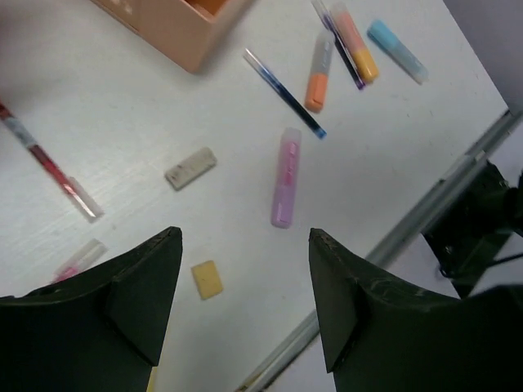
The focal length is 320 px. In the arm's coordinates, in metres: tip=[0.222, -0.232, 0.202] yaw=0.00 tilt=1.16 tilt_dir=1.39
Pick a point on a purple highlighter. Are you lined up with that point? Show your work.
Purple highlighter: at (284, 177)
Where the gripper would land, going straight down: (178, 256)
Gap right in the image ≈ 0.114 m
Gap up in the image ≈ 0.092 m
Image right, in the arm's axes = (cos(yaw), sin(yaw)) = (cos(0.00), sin(0.00)) = (1.000, 0.000)
Image up, in the arm's axes = (-sin(yaw), cos(yaw)) = (0.000, 1.000)
Move = gap right · image right + gap up · image up = 0.114 · (1.000, 0.000) + 0.092 · (0.000, 1.000) = (0.114, 0.092) m
Target = tip + move = (0.222, -0.232) + (0.114, 0.092) = (0.336, -0.140) m
Distance to move = √(0.114² + 0.092²) = 0.146 m
Lined up (within 0.02 m)? 0.146 ≥ 0.02, so no
